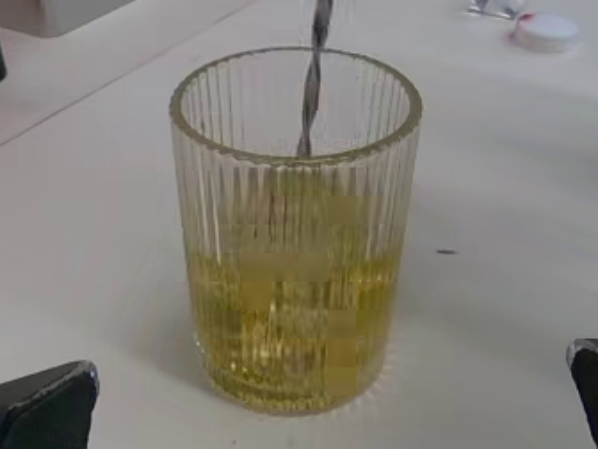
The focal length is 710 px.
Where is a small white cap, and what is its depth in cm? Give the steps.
Position in the image: (541, 32)
Opposite edges: (513, 32), (579, 32)
Apparent size = 579 - 513 = 66 px
Physical size ≈ 3.9 cm
Distance = focal length · physical size / apparent size = 710 · 3.9 / 66 = 42.0 cm
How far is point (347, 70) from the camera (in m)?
0.210
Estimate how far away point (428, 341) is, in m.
0.250
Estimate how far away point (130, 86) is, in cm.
40.4
